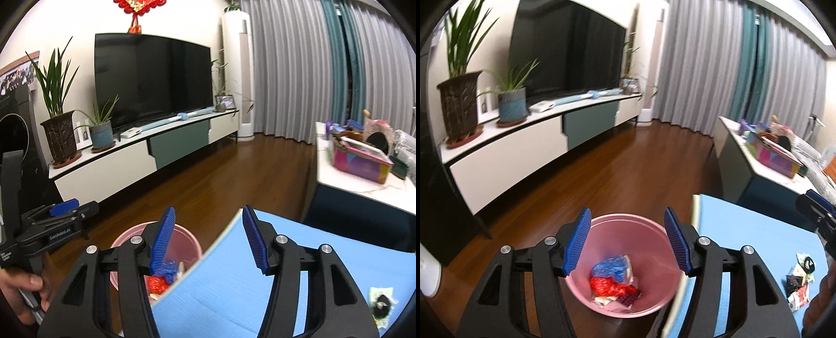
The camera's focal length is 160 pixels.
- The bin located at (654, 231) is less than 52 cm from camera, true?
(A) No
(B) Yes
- (B) Yes
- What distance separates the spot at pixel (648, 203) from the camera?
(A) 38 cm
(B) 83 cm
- (B) 83 cm
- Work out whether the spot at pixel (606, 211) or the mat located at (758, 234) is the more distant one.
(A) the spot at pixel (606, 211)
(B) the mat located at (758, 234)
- (A) the spot at pixel (606, 211)
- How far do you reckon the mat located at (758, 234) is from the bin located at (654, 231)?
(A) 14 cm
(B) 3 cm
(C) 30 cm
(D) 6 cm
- (C) 30 cm
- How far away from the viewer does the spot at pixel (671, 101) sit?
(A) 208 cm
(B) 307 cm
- (A) 208 cm
